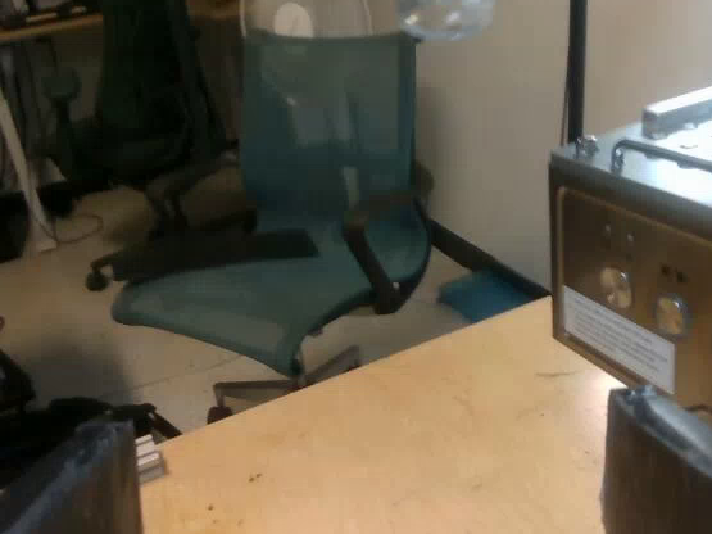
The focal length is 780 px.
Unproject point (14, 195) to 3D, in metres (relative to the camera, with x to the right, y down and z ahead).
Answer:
(-1.445, -0.301, 3.365)

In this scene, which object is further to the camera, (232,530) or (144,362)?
(144,362)

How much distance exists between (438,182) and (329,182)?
101.5 cm

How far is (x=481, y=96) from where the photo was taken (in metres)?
2.160

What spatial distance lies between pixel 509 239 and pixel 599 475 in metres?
1.668

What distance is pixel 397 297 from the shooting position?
1.516 meters

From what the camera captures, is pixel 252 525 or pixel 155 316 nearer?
pixel 252 525

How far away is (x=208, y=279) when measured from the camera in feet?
5.212

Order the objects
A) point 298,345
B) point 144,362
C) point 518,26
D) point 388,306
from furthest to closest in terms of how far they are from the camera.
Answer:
point 144,362 > point 518,26 > point 388,306 > point 298,345

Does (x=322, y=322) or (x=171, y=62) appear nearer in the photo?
(x=322, y=322)

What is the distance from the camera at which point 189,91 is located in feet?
7.727

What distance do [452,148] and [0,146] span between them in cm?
195.0

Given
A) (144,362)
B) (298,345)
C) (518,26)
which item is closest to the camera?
(298,345)

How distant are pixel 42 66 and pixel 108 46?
797mm

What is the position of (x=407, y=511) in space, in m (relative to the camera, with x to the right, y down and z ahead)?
(0.040, 0.192, 0.613)

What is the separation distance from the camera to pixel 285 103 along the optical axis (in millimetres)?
1608

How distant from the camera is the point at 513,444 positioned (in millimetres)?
667

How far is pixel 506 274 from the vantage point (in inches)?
94.98

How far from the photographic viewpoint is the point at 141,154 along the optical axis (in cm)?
263.3

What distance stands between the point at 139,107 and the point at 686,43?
5.674ft

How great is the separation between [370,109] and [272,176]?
0.310 m

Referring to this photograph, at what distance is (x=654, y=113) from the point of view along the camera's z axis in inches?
13.98

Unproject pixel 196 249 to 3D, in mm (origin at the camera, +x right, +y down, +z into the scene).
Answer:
(-323, -35, 1596)
